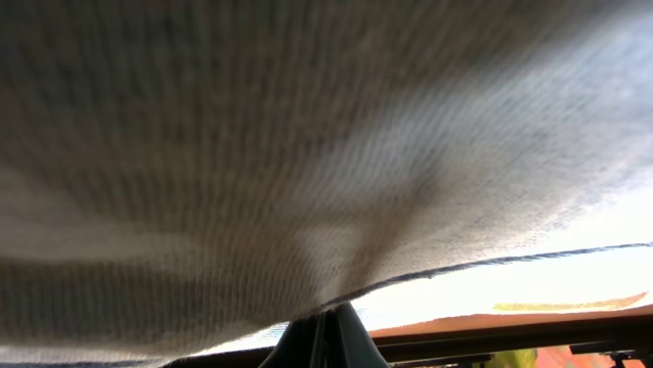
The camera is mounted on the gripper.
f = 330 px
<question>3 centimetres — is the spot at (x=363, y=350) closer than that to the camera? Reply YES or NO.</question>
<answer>NO.</answer>
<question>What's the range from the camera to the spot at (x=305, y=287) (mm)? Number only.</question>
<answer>86</answer>
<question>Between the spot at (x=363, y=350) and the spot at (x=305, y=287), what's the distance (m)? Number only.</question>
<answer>0.029</answer>
